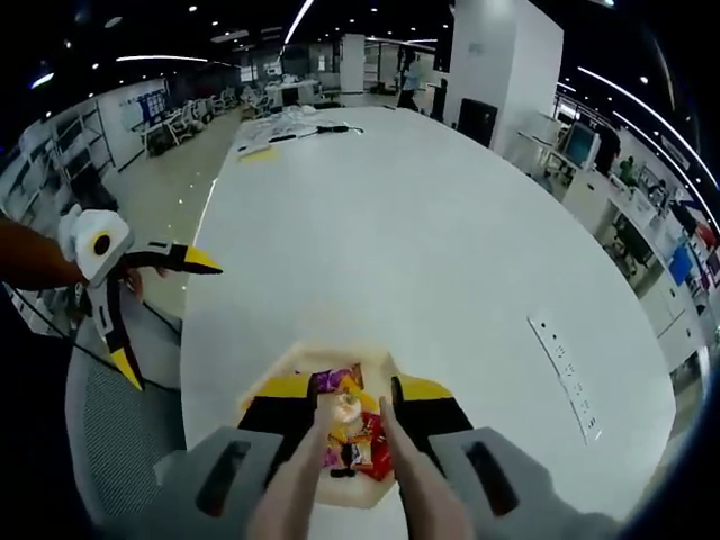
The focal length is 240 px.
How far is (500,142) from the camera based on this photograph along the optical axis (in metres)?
2.004

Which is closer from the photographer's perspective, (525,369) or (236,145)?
(525,369)

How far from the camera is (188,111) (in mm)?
3568

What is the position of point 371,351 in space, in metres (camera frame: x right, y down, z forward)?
(0.018, 0.097, 0.281)

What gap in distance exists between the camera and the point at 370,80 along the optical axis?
15.587 ft

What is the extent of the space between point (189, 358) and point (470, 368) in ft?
1.341

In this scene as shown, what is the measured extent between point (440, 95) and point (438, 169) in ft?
9.898

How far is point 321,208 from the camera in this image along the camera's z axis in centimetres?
50.8

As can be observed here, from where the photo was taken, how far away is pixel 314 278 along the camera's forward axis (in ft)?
1.251

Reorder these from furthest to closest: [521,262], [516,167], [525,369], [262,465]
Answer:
[516,167], [521,262], [525,369], [262,465]

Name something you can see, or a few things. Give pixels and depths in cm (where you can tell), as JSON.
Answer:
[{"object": "socket strip", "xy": [568, 377]}, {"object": "tray", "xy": [287, 362], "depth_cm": 26.9}, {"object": "snacks", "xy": [343, 428], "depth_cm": 21.7}]

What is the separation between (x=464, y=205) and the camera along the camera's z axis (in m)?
0.545

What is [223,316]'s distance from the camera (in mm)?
327

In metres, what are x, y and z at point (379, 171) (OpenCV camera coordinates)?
(0.065, -0.292, 0.641)

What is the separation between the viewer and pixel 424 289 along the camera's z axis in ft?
1.217

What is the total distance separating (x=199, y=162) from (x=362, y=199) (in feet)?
12.512

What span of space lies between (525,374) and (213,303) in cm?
51.0

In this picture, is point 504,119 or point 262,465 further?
point 504,119
